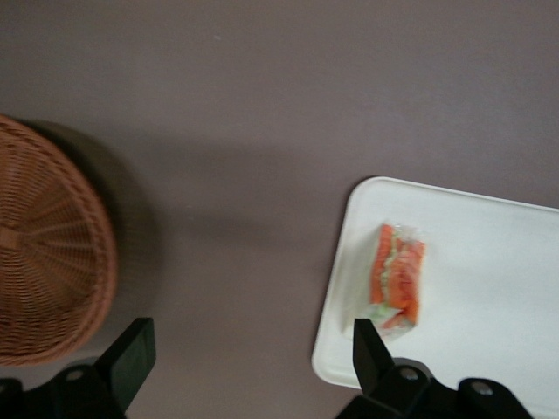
Find the basket. Give the pixel, then the depth in cm.
(x=48, y=263), 40.4 centimetres
In this image, is the tray @ (x=489, y=253) less than 16 centimetres from the tips of the fingers?
no
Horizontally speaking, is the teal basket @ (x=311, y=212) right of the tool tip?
not in the image
